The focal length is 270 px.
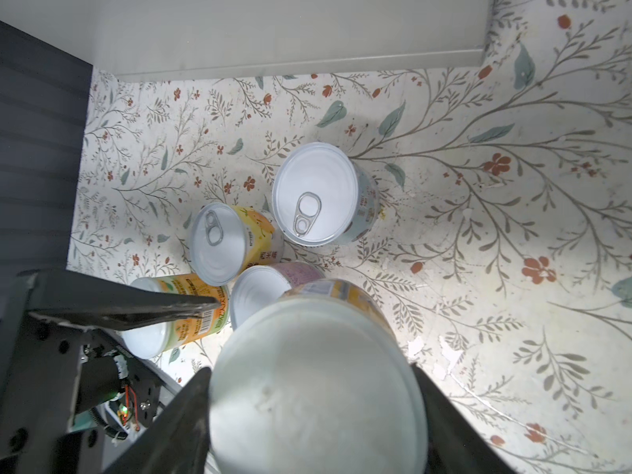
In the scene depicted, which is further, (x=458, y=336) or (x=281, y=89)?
(x=281, y=89)

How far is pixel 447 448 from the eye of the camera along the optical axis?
0.230ft

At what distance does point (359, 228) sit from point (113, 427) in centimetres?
52.8

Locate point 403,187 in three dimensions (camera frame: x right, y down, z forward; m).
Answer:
(0.076, -0.041, 0.232)

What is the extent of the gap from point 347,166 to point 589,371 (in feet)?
0.66

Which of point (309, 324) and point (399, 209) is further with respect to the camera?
point (399, 209)

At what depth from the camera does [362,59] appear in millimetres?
234

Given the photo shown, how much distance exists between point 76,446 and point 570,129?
13.52 inches

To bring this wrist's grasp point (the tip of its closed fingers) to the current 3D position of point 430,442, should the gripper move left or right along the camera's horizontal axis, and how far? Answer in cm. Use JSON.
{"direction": "right", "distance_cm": 3.4}

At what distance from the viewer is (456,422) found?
0.07 m

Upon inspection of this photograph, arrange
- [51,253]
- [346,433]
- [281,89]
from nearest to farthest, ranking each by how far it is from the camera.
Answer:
[346,433] < [281,89] < [51,253]

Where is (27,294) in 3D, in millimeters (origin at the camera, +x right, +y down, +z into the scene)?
(-131, 24, 119)

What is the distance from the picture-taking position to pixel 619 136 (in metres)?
0.17

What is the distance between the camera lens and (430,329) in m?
0.22

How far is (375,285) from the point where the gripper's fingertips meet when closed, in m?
0.16

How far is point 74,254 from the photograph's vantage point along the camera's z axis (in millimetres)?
530

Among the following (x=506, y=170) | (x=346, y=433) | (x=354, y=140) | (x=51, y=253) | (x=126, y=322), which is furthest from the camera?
(x=51, y=253)

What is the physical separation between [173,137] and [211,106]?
3.29 inches

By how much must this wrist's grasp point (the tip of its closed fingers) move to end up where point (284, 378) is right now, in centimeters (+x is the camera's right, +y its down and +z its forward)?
(-0.6, -1.1, -2.0)

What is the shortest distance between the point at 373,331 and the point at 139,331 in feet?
0.91

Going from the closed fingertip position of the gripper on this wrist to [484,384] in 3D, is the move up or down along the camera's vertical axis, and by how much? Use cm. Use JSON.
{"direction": "down", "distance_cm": 5.4}

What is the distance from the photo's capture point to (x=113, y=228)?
0.46 metres

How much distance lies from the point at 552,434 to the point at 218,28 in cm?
39.1

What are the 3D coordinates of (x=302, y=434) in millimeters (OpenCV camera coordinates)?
(-4, 50, 73)

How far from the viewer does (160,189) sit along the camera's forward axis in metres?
0.40

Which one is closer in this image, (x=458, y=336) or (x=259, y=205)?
(x=458, y=336)

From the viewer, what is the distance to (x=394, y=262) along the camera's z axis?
0.768ft
